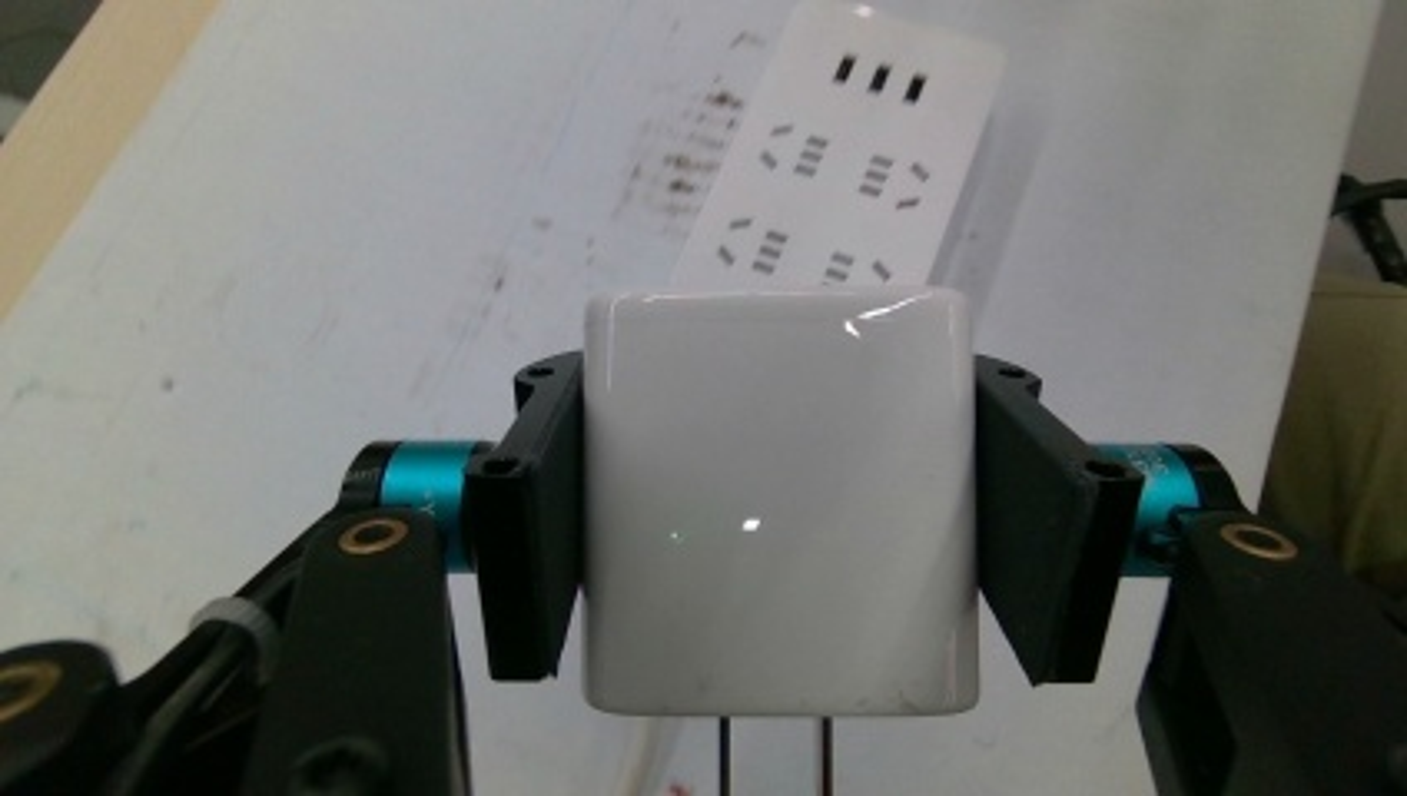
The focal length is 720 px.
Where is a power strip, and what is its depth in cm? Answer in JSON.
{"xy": [841, 174], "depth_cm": 26.6}
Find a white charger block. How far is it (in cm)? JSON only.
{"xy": [784, 552], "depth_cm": 8.7}
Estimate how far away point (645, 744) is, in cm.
24.3
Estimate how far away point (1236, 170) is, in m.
0.280
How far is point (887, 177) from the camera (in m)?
0.263
